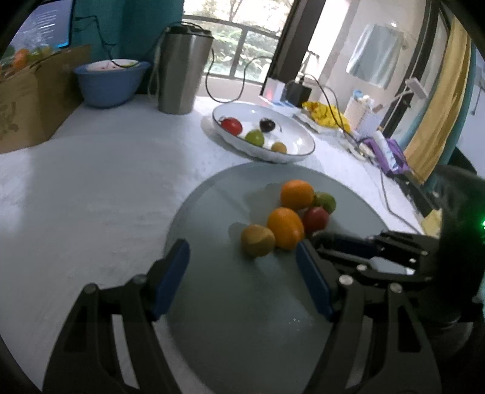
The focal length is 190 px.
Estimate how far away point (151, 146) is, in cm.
21.3
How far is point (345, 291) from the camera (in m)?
0.06
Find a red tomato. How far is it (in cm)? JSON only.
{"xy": [231, 125], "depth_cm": 25.6}
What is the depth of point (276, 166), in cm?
25.5
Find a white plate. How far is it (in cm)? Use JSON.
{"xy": [300, 144], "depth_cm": 31.0}
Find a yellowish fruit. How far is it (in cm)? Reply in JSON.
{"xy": [258, 240], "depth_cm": 13.6}
